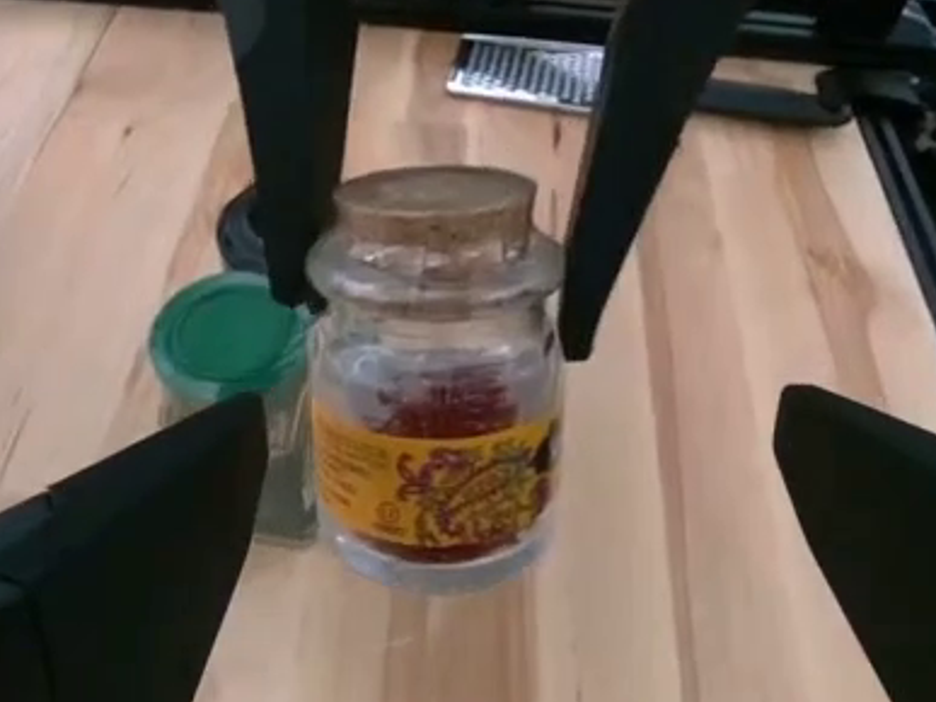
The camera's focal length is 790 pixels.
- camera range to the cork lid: 10.7 centimetres
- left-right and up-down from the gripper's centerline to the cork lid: Left by 1.2 centimetres, up by 3.0 centimetres
